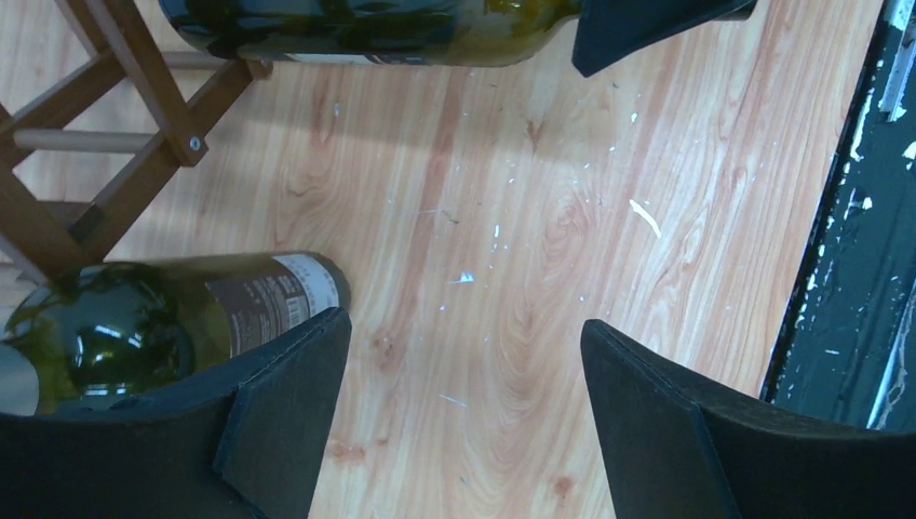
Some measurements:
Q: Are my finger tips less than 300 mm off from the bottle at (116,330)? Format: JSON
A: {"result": true}
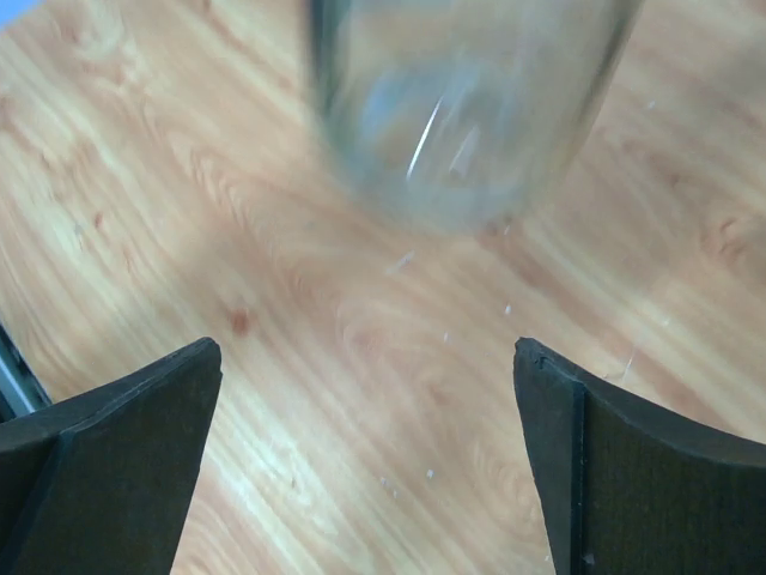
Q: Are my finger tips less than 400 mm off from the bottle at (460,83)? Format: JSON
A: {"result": true}
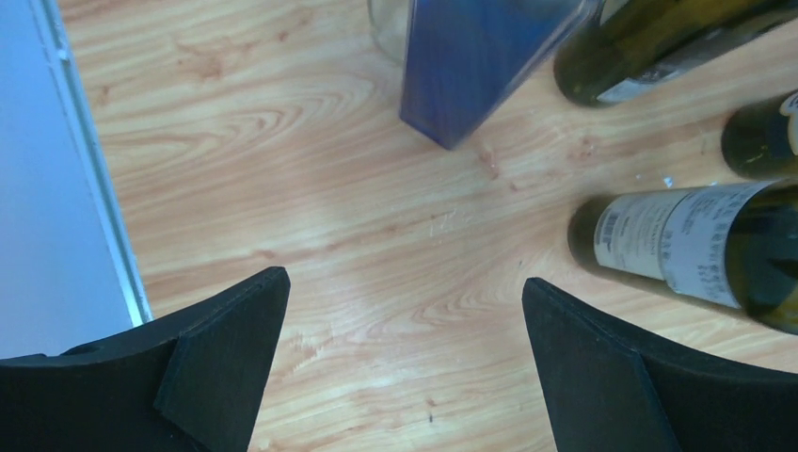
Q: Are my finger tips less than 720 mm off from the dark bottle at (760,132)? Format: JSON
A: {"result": true}
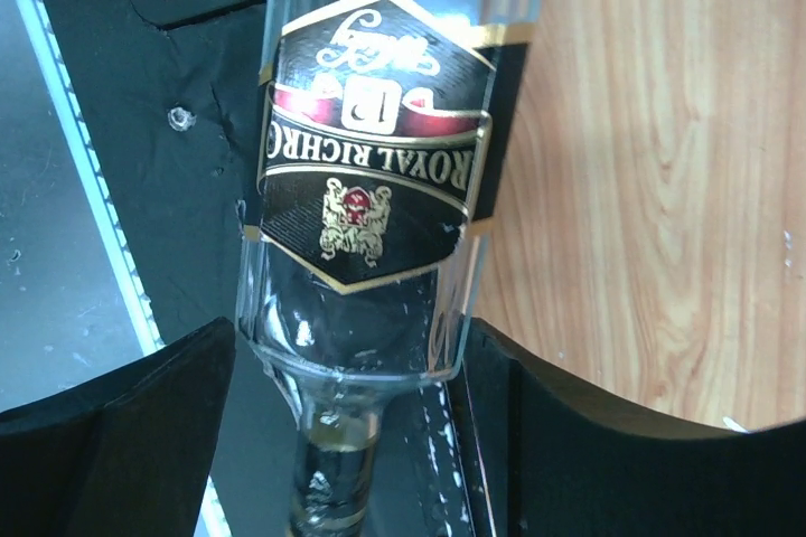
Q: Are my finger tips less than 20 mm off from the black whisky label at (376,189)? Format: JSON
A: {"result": false}
